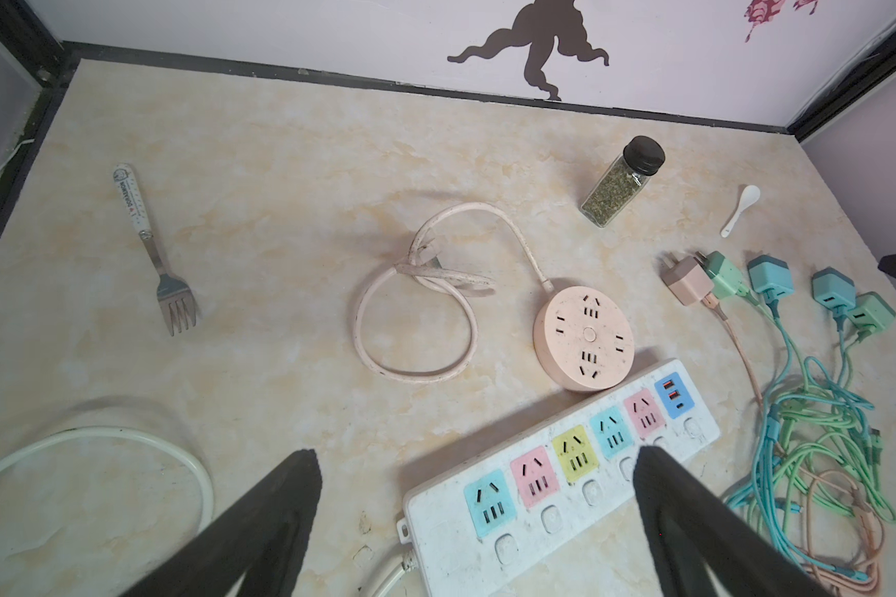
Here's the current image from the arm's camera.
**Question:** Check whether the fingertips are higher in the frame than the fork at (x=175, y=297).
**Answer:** Nope.

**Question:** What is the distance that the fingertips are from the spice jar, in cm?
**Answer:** That's about 36.5 centimeters.

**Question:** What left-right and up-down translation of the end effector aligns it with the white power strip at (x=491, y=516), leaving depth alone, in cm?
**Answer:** Needs 1.5 centimeters to the right and 18.6 centimeters down to point at the white power strip.

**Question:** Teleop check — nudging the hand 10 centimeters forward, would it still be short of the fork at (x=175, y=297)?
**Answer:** Yep

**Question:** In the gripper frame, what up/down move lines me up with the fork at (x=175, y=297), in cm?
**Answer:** In the gripper's frame, the vertical correction needed to align with the fork at (x=175, y=297) is 6.4 centimeters down.

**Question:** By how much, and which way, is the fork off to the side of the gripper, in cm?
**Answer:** Around 25.7 centimeters to the left.

